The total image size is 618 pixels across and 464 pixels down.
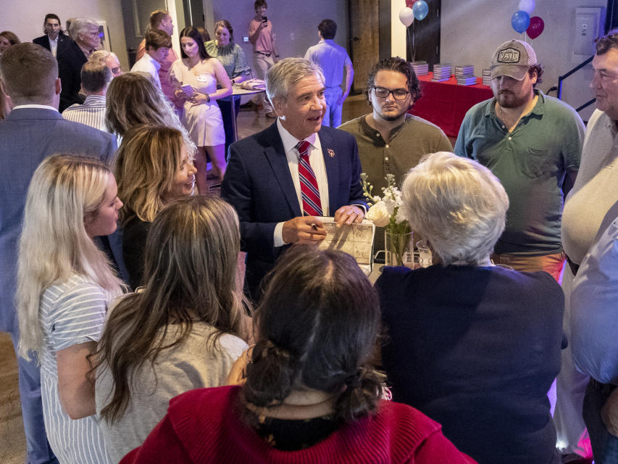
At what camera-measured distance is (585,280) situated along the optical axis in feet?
5.47

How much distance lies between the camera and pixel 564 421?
2253 millimetres

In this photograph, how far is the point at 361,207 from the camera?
244 centimetres

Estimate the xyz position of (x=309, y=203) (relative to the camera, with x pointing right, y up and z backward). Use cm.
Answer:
(0, 12, -236)

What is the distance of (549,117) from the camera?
2818 millimetres

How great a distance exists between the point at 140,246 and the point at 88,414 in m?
0.74

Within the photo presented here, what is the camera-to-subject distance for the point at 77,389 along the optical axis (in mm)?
1506

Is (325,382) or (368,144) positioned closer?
(325,382)

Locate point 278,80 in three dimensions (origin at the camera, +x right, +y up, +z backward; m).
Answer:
(-0.12, 0.62, -2.31)

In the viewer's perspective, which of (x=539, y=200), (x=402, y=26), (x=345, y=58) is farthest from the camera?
(x=402, y=26)

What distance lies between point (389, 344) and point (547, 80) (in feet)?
25.8

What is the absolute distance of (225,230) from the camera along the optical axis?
1376 mm

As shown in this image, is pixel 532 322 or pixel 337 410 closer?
pixel 337 410

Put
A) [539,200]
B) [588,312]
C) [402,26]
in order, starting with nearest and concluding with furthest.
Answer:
[588,312], [539,200], [402,26]

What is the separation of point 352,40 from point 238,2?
288 centimetres

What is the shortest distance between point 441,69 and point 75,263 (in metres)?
7.02

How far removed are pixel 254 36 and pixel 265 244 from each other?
30.2 feet

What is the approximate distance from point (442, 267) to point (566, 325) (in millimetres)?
867

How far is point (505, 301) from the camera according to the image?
4.35 feet

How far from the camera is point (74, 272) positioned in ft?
5.34

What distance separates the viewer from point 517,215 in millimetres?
2837

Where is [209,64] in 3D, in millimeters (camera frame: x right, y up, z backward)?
(-1028, 1724, -5790)

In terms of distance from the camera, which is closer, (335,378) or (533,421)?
(335,378)
